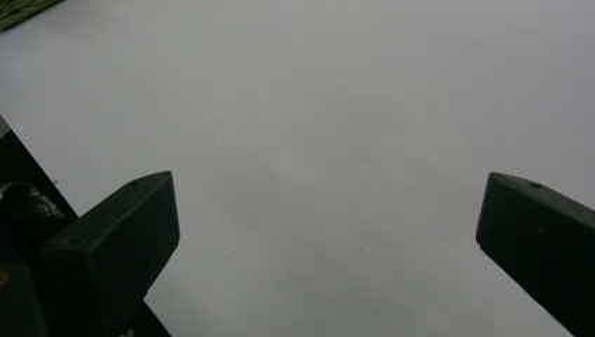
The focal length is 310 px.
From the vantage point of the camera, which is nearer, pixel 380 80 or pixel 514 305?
pixel 514 305

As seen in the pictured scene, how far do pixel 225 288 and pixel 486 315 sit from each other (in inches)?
5.38

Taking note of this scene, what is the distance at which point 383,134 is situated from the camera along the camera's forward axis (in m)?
0.210

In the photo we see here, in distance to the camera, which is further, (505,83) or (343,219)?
(505,83)

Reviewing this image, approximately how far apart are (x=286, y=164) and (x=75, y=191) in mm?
149

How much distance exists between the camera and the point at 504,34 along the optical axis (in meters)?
0.245

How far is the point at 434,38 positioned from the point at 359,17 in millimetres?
67

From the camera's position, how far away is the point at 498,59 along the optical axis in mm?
233

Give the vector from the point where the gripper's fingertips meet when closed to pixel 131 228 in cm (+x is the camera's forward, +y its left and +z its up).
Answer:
(-4.5, 4.6, -0.7)

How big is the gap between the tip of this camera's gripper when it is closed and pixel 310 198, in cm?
8.1

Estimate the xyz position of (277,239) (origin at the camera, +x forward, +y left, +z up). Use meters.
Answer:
(0.182, 0.012, -0.042)

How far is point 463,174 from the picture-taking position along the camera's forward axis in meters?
0.190

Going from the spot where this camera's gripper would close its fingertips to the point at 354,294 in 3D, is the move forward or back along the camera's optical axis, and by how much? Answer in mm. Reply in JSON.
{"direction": "forward", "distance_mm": 50}

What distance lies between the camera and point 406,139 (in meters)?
0.207

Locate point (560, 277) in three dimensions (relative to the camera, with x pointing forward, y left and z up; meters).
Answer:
(0.068, -0.059, -0.024)

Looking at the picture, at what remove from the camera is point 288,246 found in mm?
179

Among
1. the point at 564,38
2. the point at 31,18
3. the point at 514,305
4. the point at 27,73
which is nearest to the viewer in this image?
the point at 514,305

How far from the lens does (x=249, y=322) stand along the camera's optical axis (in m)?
0.161

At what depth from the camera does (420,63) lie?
23.9cm

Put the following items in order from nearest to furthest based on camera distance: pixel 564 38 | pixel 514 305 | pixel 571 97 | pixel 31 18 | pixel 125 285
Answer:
pixel 125 285 → pixel 514 305 → pixel 571 97 → pixel 564 38 → pixel 31 18

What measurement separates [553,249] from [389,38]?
22.7cm

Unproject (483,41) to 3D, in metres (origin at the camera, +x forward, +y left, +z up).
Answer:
(0.243, -0.150, 0.102)

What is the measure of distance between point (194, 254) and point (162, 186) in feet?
0.373

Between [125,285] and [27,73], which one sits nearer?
[125,285]

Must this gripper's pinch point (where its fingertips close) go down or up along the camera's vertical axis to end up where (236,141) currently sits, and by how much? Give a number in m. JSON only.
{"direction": "up", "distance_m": 0.026}

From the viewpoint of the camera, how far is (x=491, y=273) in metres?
0.161

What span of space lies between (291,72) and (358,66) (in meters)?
0.054
